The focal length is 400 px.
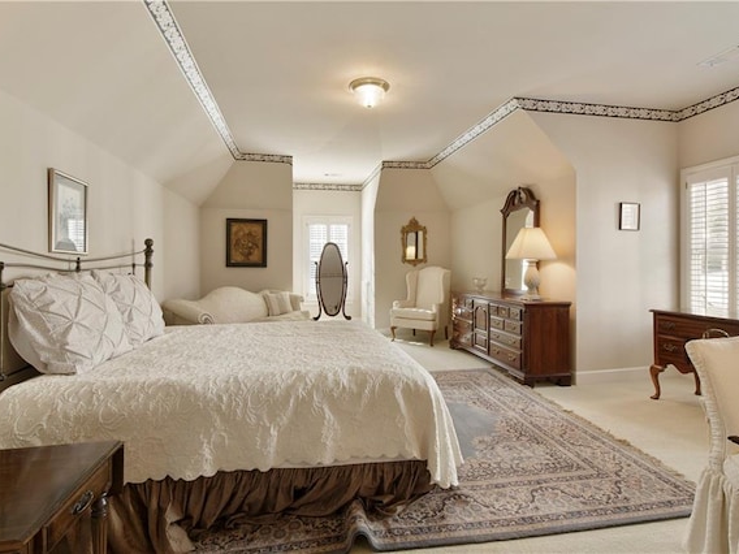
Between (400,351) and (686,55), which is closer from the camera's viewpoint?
(400,351)

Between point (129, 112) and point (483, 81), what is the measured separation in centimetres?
269

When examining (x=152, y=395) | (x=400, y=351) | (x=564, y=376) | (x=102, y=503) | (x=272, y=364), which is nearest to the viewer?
(x=102, y=503)

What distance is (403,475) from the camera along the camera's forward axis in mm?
1932

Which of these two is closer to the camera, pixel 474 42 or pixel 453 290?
pixel 474 42

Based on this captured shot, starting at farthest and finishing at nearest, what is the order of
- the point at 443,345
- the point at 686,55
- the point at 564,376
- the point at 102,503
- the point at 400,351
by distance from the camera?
1. the point at 443,345
2. the point at 564,376
3. the point at 686,55
4. the point at 400,351
5. the point at 102,503

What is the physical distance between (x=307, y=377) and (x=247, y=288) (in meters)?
4.05

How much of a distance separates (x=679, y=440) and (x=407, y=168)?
4.58m

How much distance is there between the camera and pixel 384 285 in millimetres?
6763

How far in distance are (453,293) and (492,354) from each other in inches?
62.7

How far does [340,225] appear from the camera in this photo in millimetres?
7695

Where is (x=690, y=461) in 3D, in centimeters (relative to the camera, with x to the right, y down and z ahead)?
(191, 110, 244)

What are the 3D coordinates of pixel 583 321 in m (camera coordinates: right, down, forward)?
(2.10, 0.44, 4.02)

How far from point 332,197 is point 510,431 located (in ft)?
18.6

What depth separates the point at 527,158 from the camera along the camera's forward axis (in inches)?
168

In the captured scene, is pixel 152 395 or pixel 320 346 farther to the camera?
pixel 320 346

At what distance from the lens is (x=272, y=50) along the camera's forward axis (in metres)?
2.76

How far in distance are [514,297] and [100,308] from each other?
411 centimetres

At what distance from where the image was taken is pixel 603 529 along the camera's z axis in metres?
1.82

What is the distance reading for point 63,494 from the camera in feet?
3.07

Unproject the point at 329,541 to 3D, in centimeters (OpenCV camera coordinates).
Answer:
(-17, 113, 173)

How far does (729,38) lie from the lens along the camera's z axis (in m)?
2.75

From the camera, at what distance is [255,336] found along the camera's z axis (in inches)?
112
